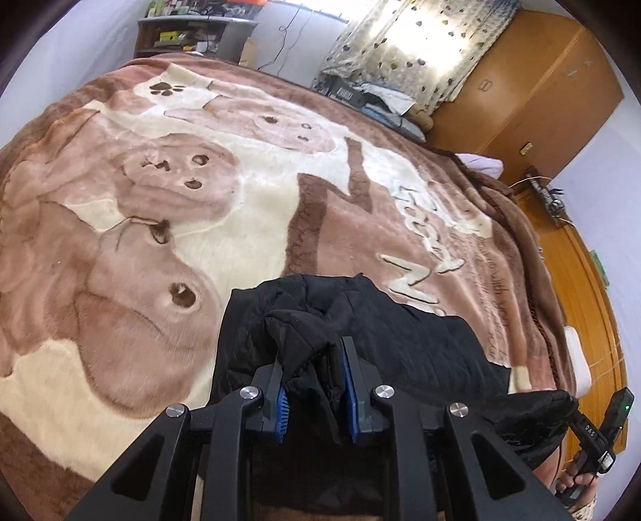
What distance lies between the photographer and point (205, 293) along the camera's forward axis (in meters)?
0.300

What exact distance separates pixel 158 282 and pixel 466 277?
67.9cm

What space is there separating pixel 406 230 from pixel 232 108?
0.575m

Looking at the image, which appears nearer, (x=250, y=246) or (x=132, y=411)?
(x=132, y=411)

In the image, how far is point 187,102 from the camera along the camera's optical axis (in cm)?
47.1

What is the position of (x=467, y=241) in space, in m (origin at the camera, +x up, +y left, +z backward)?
(0.129, -0.487, -0.691)

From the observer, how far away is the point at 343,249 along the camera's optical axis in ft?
1.445

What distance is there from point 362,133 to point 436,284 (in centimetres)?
61.7

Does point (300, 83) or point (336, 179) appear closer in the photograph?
point (336, 179)

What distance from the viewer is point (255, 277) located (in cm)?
34.3

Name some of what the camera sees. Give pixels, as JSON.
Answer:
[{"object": "curtained window", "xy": [414, 47]}, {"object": "black padded jacket", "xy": [401, 345]}, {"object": "wooden wardrobe", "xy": [521, 88]}]

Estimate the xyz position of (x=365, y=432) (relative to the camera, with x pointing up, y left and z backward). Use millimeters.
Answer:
(-46, -15, -64)

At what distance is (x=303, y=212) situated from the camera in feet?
1.413

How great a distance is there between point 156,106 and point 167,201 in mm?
389

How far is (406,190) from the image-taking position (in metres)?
0.675

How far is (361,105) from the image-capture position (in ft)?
4.042

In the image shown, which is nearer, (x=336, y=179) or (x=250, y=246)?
(x=250, y=246)

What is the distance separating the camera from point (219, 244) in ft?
1.108
